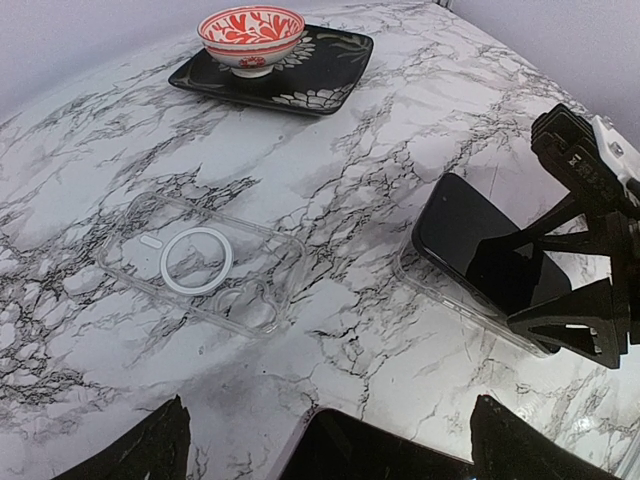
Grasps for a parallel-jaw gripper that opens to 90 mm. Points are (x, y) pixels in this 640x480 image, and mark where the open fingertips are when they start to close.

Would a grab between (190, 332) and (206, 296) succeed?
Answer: Yes

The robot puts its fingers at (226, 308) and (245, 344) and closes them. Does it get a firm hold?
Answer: No

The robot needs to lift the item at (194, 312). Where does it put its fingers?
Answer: [[186, 330], [202, 295]]

